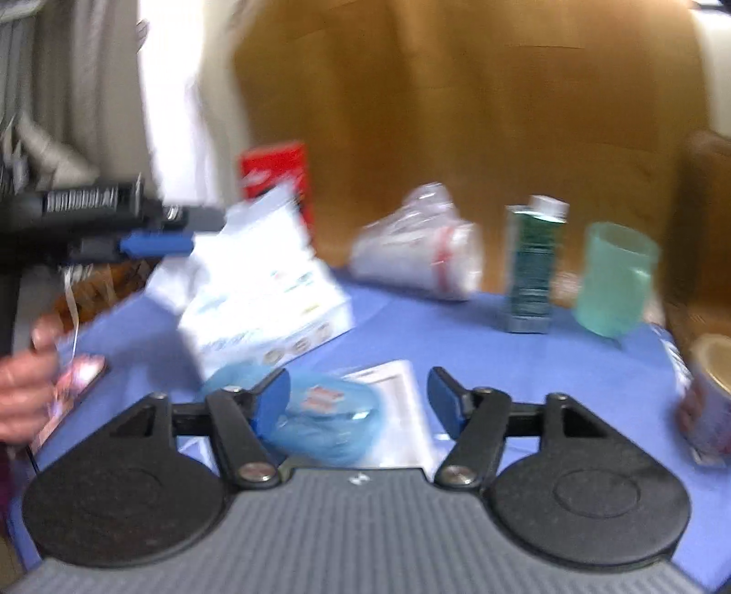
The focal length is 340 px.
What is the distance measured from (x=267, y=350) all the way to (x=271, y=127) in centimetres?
45.1

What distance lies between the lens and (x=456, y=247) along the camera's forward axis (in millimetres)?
355

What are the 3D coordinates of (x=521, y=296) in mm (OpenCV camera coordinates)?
(155, 0, 298)

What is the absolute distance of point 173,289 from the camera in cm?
25.7

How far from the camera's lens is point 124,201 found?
136 mm

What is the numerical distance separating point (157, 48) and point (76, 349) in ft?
1.999

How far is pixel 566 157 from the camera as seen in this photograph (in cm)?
32.8

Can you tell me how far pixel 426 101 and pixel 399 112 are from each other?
0.045 meters

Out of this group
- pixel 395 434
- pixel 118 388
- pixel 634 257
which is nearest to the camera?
pixel 395 434

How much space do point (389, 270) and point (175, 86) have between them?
608mm

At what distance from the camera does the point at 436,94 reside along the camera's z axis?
385mm

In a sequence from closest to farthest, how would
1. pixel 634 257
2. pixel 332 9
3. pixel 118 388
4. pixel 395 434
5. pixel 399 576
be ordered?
pixel 399 576, pixel 395 434, pixel 634 257, pixel 118 388, pixel 332 9

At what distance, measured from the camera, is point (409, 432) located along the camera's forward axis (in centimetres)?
18.3

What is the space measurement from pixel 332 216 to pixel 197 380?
0.371m

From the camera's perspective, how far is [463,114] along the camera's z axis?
378 mm

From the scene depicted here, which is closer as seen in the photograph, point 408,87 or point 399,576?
point 399,576

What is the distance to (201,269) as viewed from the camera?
26.5 cm

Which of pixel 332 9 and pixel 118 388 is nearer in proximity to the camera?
pixel 118 388

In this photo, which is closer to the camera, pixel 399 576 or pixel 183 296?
pixel 399 576

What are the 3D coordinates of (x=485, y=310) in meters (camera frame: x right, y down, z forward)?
(0.137, 0.015, 0.348)

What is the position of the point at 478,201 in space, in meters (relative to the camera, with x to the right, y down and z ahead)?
(0.160, -0.125, 0.422)

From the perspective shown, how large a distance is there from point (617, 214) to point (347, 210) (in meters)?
0.404

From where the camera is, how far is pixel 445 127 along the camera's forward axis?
40.1 cm
